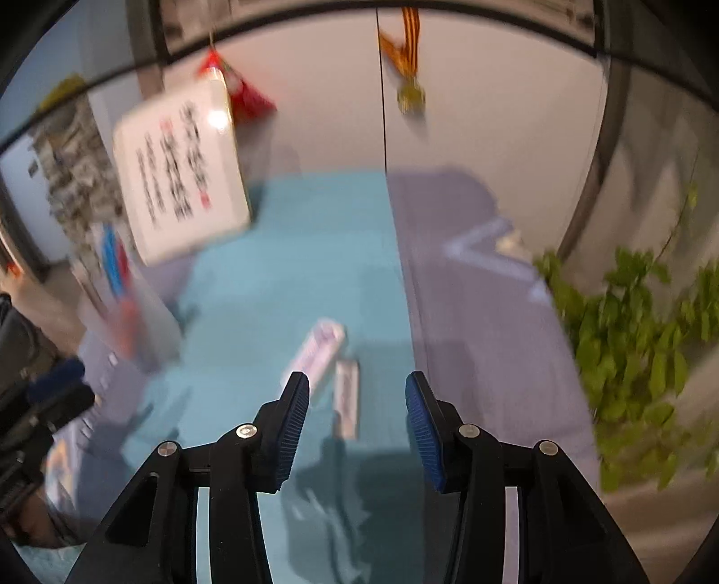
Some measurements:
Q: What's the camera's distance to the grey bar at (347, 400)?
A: ~7.3 inches
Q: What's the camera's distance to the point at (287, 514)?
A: ~5.6 inches
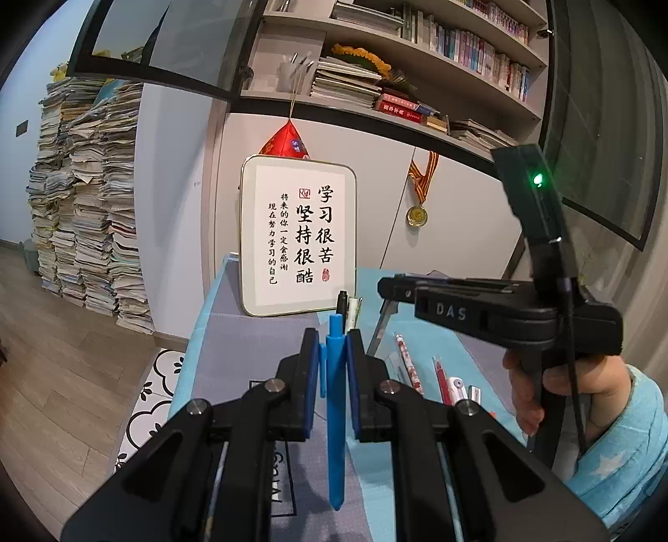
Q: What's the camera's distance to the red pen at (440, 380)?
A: ~12.7 inches
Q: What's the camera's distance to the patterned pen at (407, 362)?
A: ~13.5 inches
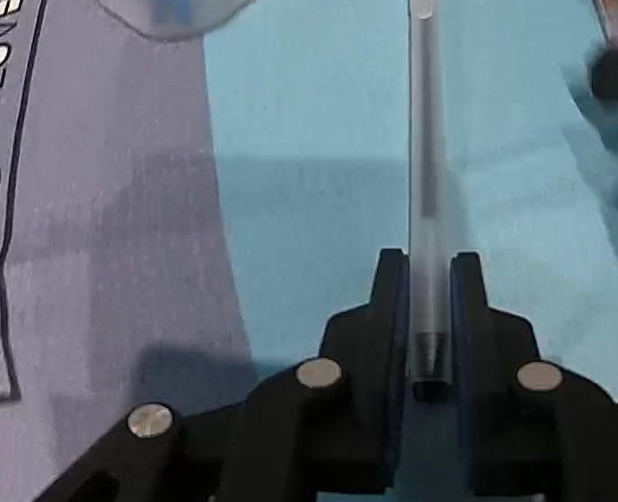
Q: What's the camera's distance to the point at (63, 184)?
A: ~5.7 inches
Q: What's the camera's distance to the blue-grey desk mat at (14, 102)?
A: ~6.2 inches
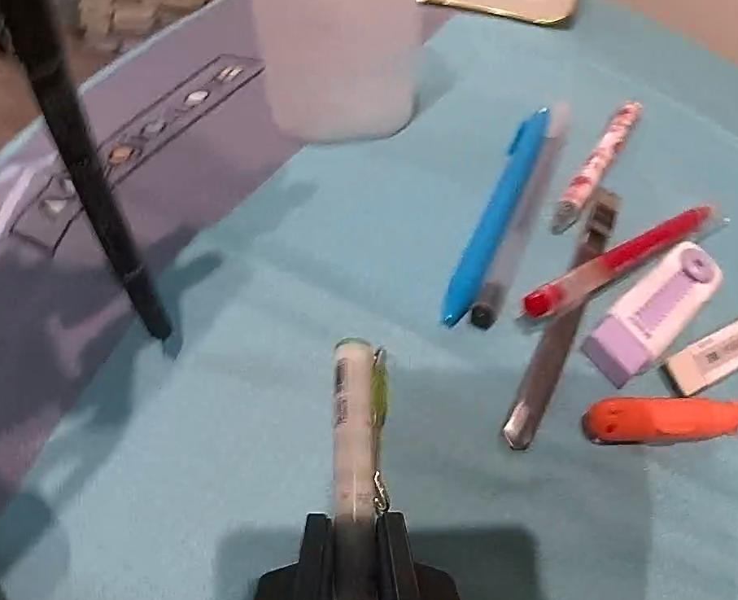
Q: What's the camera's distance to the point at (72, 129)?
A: ~3.7 inches
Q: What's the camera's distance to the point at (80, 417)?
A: ~5.7 inches
